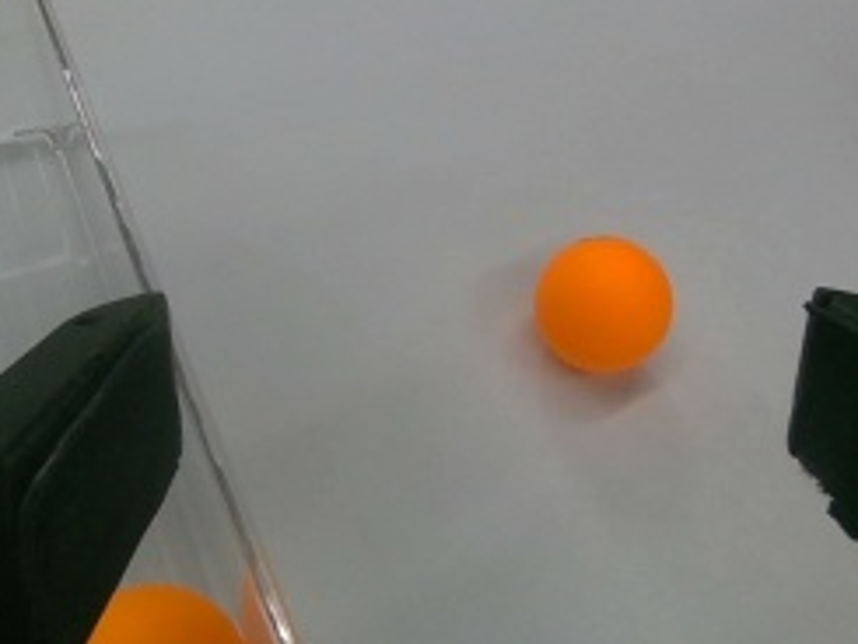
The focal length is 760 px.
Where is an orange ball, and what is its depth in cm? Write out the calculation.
Pixel: (604, 295)
Edges: (604, 236), (604, 372)
Span in the image = 372 - 236 = 136 px
Real span ~ 3.9 cm
Distance from the camera = focal length * real span / span in the image = 760 * 3.9 / 136 = 21.8 cm
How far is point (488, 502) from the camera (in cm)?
20.4
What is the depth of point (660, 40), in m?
0.354
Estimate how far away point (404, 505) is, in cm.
19.9
